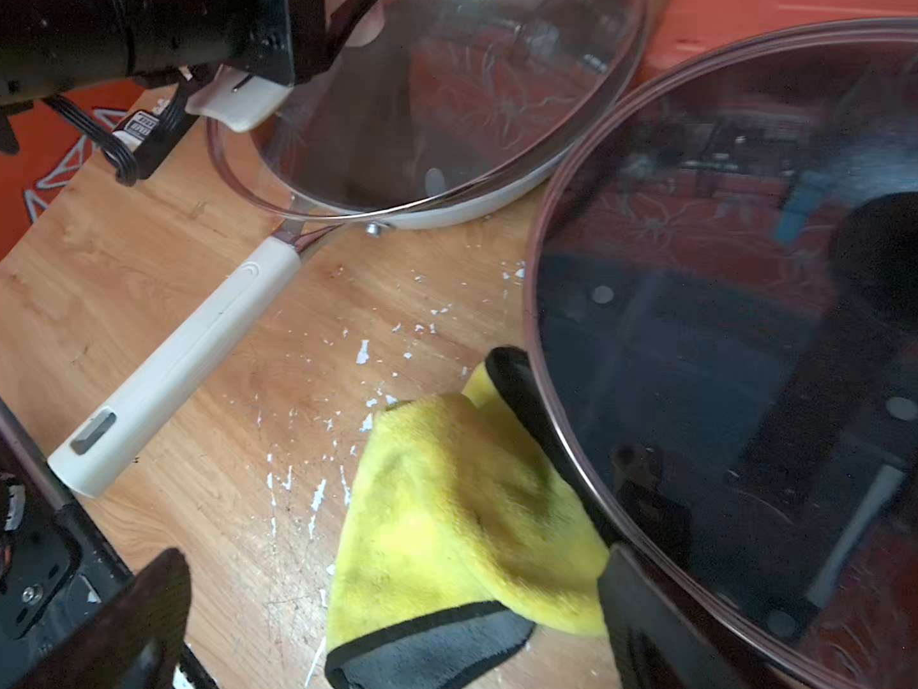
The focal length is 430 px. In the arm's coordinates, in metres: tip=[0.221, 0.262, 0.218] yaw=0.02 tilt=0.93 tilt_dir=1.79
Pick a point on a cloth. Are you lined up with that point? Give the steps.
Cloth: pixel (451, 502)
Going straight down, the gripper lands at: (467, 556)
Offset right in the image ≈ -0.006 m
Offset up in the image ≈ 0.021 m
Image right, in the arm's axes = (cos(yaw), sin(yaw)) = (cos(0.02), sin(0.02)) = (1.000, 0.020)
Image up, in the arm's axes = (-sin(yaw), cos(yaw)) = (-0.020, 1.000)
Move = offset right × image right + offset up × image up = -0.006 × (1.000, 0.020) + 0.021 × (-0.020, 1.000) = (-0.006, 0.021) m
New position = tip + move = (0.221, 0.262) + (-0.006, 0.021) = (0.215, 0.283) m
Distance to move = √((-0.006)² + 0.021²) = 0.022 m
Lined up (within 0.02 m)? 0.022 ≥ 0.02, so no
